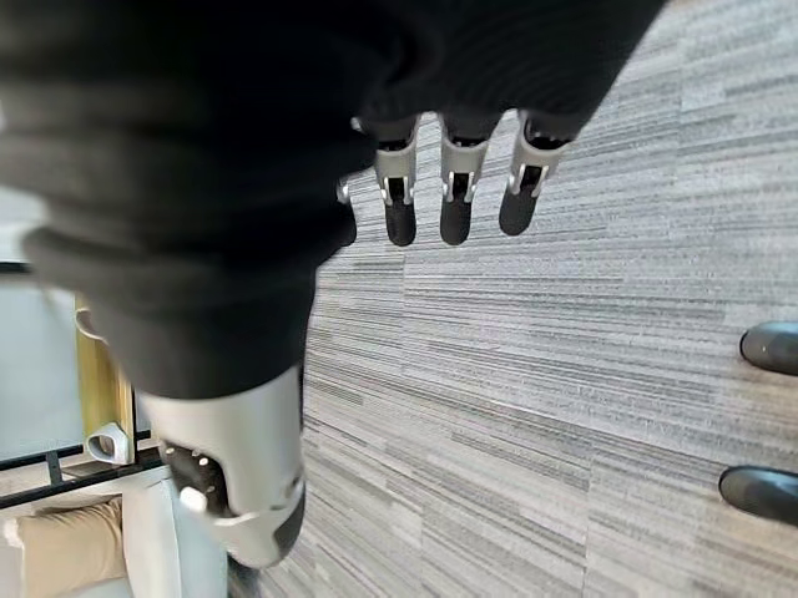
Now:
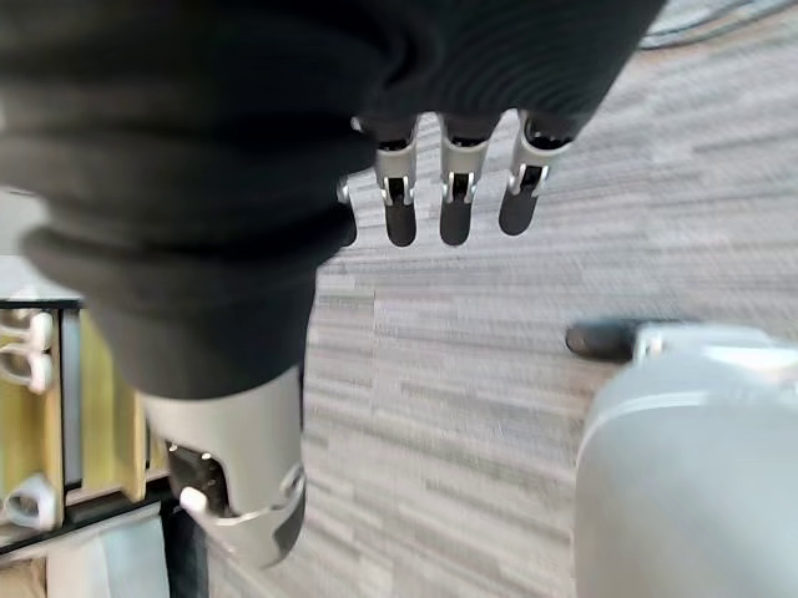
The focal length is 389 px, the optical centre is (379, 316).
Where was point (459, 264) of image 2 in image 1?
[485, 223]
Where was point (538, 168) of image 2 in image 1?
on the gripper
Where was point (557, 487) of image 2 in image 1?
[575, 437]
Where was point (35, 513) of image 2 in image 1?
[111, 452]
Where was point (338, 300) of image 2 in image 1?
[370, 267]
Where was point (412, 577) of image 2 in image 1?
[438, 522]
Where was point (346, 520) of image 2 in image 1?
[378, 469]
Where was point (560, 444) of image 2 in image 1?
[580, 395]
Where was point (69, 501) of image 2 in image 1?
[139, 447]
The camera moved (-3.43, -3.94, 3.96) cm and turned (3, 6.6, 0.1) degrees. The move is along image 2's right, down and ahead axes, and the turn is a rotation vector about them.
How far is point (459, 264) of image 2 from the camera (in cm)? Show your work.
Match in image 1: (485, 223)
Lens distortion: small
Without the rotation = (485, 223) rotated by (-3, -6.6, -0.1) degrees = (437, 246)
Parallax in x = 437 - 459 = -22 px
Pixels from centre = 437 - 379 = 58 px
Depth = (focal length · move right - pixels from centre · move ahead) / parallax = (389 · (-3.43) - 58 · 3.96) / (-22) = (-1334.27 - 229.68) / (-22) = -1563.95 / (-22) = 71.1 cm
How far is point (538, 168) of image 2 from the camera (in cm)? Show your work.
Match in image 1: it moves with the camera, so can't triangulate
Estimated depth ≈ 14.4 cm
